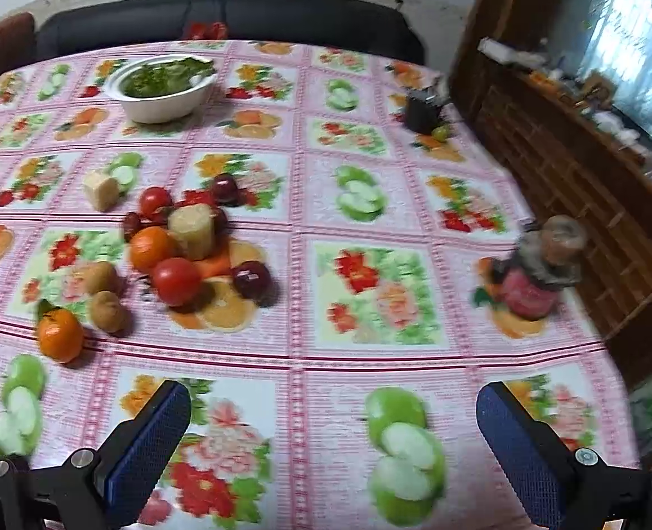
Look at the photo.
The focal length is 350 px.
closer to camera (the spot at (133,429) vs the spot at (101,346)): The spot at (133,429)
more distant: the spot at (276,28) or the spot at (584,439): The spot at (276,28)
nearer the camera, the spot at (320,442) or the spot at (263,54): The spot at (320,442)
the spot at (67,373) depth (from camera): 16.9 cm
